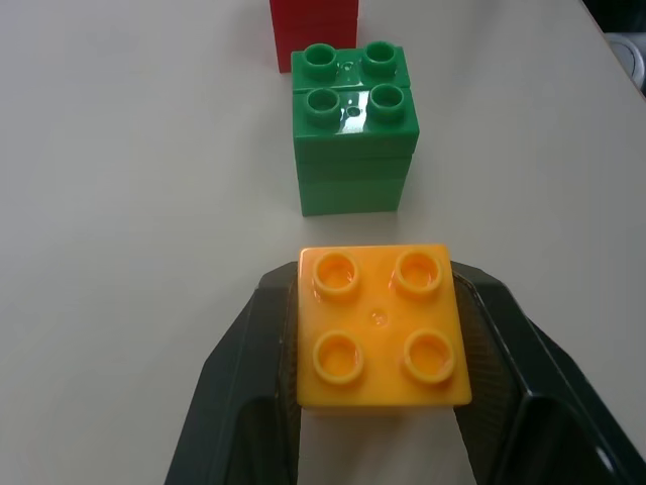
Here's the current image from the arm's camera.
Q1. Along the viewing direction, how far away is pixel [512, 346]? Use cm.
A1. Along the camera's viewing axis, pixel [512, 346] is 6.4cm out.

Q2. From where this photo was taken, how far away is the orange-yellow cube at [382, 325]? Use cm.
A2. The depth of the orange-yellow cube at [382, 325] is 7.9cm.

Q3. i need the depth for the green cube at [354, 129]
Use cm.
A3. From the lens, the green cube at [354, 129] is about 9.6cm away.

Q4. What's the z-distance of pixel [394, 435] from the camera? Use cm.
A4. Relative to the camera, pixel [394, 435] sits at a depth of 8.9cm.

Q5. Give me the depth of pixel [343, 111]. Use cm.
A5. The photo places pixel [343, 111] at a depth of 10.0cm.

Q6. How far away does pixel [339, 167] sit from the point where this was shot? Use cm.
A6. The distance between the camera and pixel [339, 167] comes out to 10.5cm.

